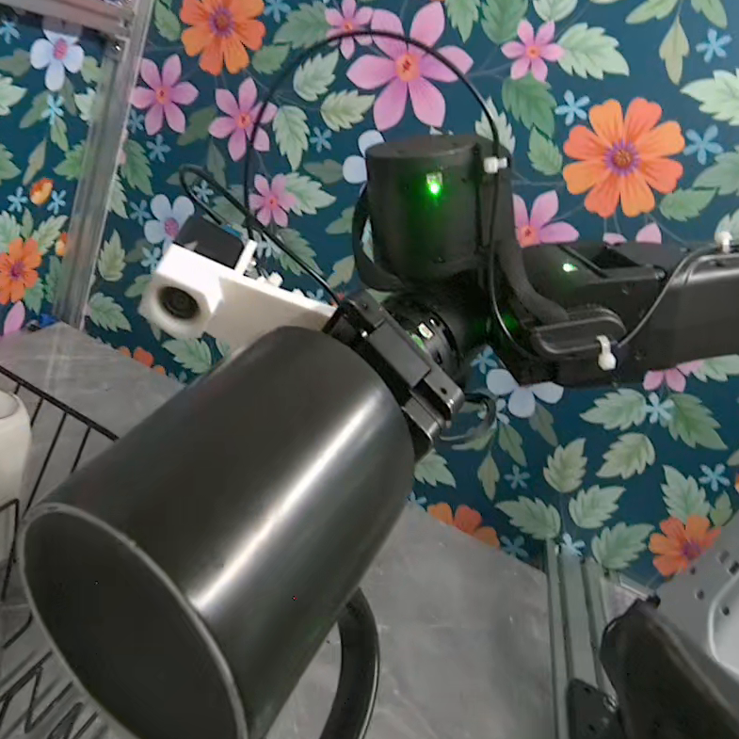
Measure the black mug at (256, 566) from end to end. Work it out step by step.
Physical size ≈ 11.7 cm
Endpoints: (144, 420), (370, 716)
Size in the image = √((370 − 144)² + (716 − 420)²) = 372 px
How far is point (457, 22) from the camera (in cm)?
71.5
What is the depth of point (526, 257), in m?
0.350
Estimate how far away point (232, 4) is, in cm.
79.3
